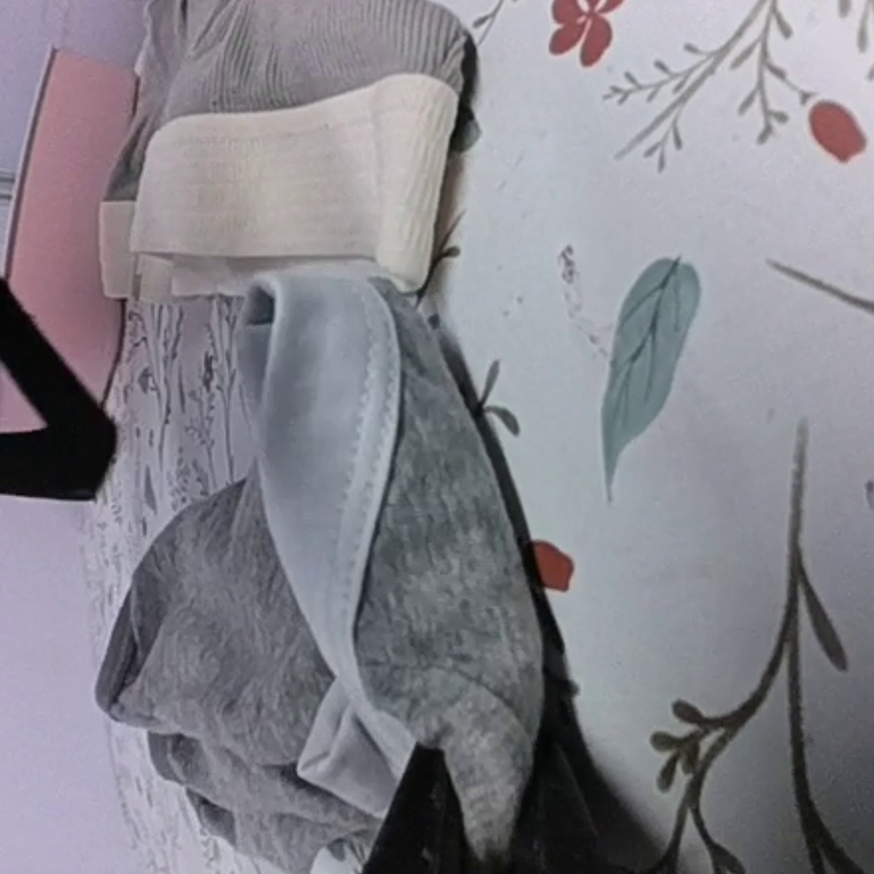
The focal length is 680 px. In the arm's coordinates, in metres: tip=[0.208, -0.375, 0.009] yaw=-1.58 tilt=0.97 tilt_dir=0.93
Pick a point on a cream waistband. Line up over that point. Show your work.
Cream waistband: at (294, 183)
Going straight down, the gripper lands at: (527, 743)
Error right in the image: about -0.057 m
Error up in the image: about 0.105 m
Image right, in the arm's axes = (cos(yaw), sin(yaw)) = (cos(-1.58), sin(-1.58)) = (-0.009, -1.000)
Image up, in the arm's axes = (-sin(yaw), cos(yaw)) = (1.000, -0.009)
Move = error right * image right + error up * image up = -0.057 * (-0.009, -1.000) + 0.105 * (1.000, -0.009) = (0.106, 0.056) m
Goal = tip + move = (0.208, -0.375) + (0.106, 0.056) = (0.314, -0.319) m
Length of the move = sqrt(0.106^2 + 0.056^2) = 0.120 m
Lined up before moving (within 0.02 m)? 0.120 >= 0.02, so no
